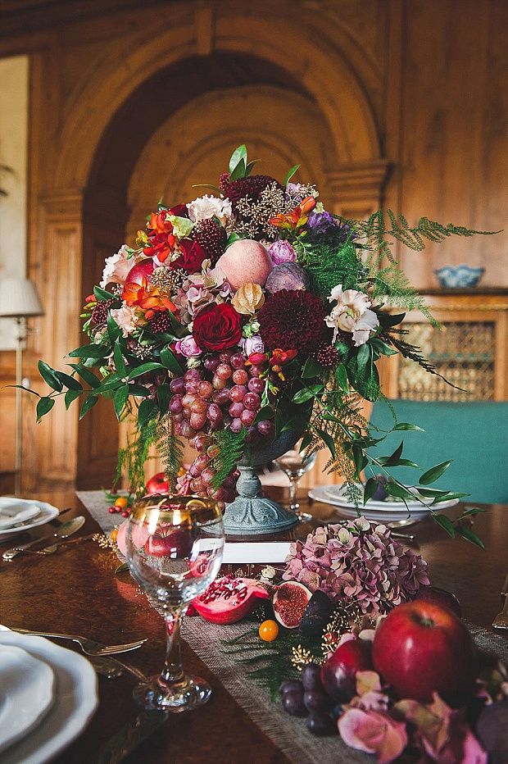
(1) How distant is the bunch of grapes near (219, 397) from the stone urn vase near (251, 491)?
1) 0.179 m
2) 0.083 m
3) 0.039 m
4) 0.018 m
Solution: 1
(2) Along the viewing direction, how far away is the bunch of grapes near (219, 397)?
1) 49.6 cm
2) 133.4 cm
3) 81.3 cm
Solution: 2
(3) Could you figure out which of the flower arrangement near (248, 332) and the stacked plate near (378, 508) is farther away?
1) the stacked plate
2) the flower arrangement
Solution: 1
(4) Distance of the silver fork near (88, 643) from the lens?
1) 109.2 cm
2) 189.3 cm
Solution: 1
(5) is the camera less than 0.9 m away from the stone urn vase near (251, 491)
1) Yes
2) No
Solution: 2
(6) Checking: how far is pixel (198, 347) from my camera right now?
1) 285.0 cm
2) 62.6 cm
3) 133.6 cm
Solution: 3
